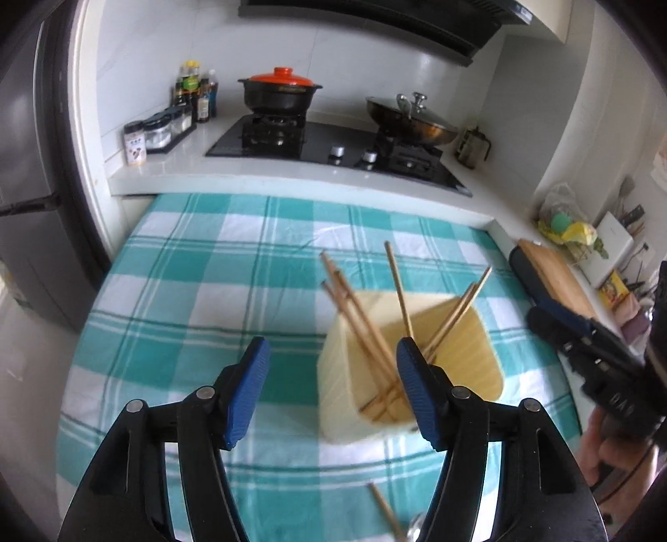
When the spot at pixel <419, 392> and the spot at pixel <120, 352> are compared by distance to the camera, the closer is the spot at pixel <419, 392>.
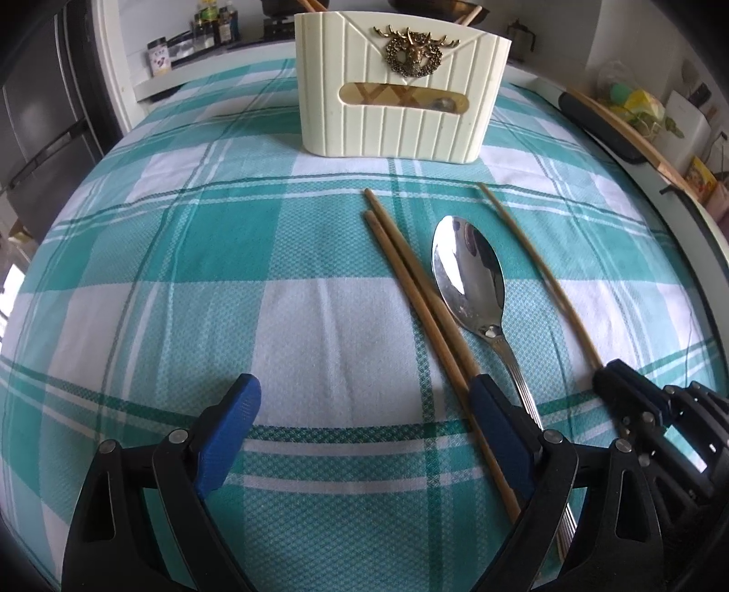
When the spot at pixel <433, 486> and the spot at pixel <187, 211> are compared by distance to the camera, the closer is the spot at pixel <433, 486>.
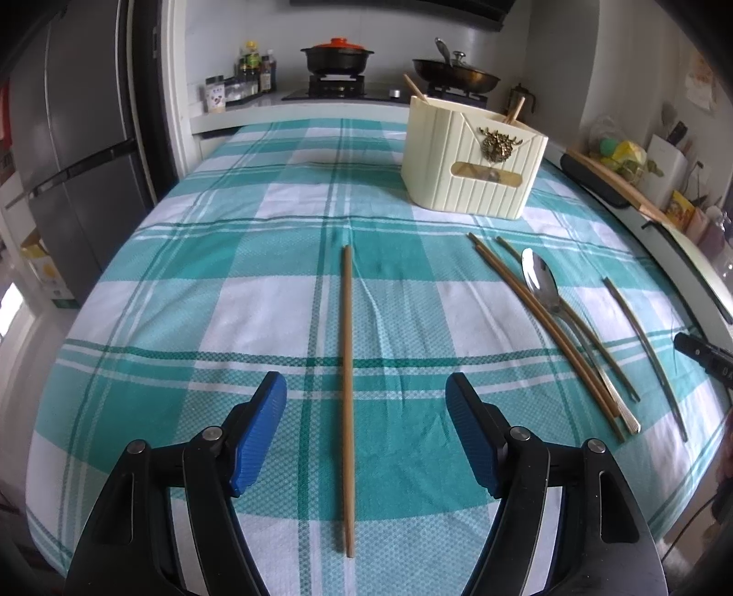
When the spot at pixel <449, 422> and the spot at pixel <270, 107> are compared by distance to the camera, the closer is the spot at pixel <449, 422>.
